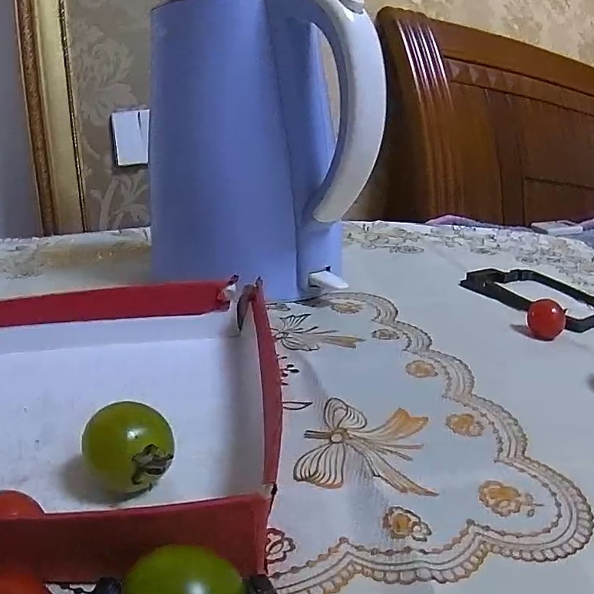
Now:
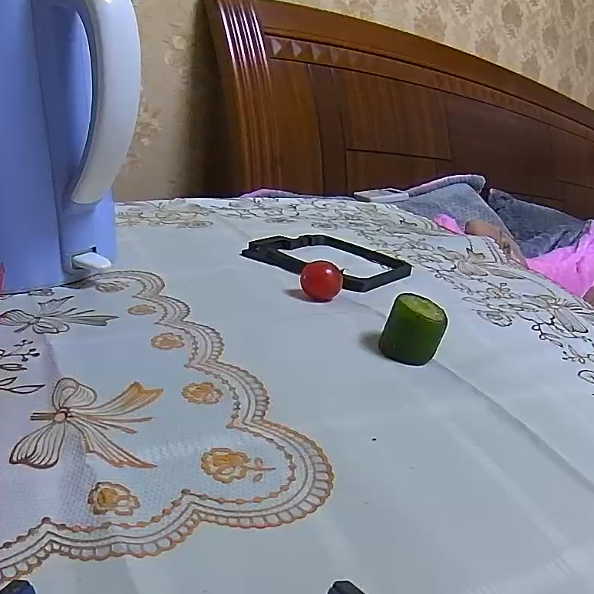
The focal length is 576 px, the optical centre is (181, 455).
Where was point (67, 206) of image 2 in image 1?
[307, 223]
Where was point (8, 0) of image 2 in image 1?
[242, 9]
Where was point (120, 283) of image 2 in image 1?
[353, 305]
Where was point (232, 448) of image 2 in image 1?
[503, 482]
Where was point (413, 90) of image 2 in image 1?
[582, 120]
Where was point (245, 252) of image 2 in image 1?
[463, 283]
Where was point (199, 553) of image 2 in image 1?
[493, 583]
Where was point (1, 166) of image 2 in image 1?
[241, 177]
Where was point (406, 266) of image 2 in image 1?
out of view
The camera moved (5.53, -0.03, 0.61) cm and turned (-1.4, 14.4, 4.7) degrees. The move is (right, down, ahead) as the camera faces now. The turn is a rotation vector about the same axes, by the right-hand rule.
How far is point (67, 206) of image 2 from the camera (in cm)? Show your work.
Match in image 1: (307, 223)
Lens distortion: too large to triangulate
Depth by eye ≈ 35.0 cm
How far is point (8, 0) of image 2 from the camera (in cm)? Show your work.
Match in image 1: (242, 9)
Lens distortion: too large to triangulate
Depth by eye ≈ 26.8 cm
